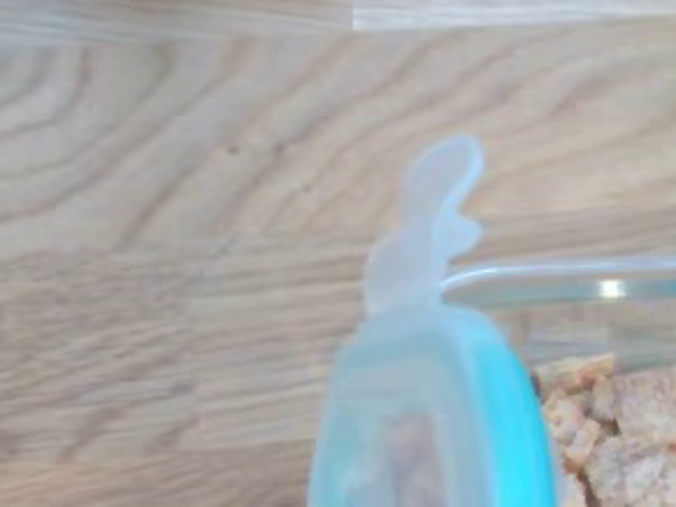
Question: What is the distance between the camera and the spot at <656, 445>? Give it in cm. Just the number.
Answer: 33.3

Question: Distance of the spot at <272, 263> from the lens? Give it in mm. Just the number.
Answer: 343

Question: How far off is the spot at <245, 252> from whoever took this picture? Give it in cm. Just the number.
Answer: 34.2

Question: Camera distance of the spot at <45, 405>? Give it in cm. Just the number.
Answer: 32.4

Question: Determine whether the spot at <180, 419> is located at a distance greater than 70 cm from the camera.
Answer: No

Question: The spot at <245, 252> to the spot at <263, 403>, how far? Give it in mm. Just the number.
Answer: 37

